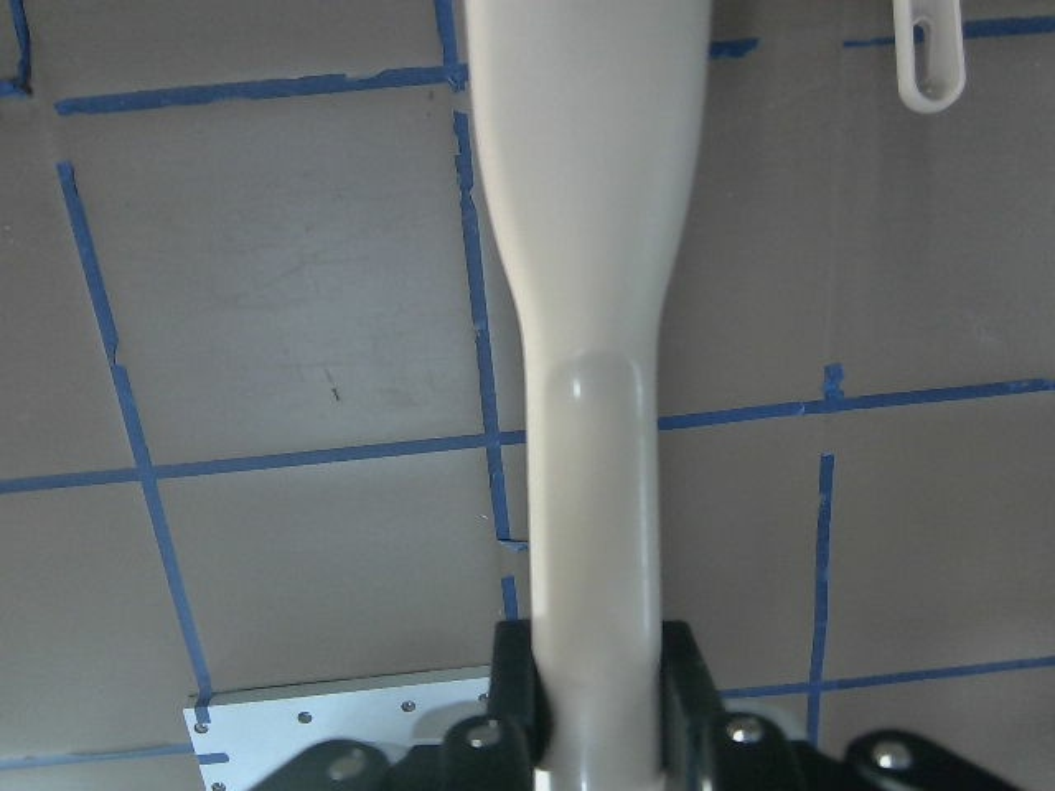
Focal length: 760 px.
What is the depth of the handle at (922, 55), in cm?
38.6
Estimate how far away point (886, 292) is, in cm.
51.8
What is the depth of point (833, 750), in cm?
65.1
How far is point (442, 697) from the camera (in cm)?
59.1
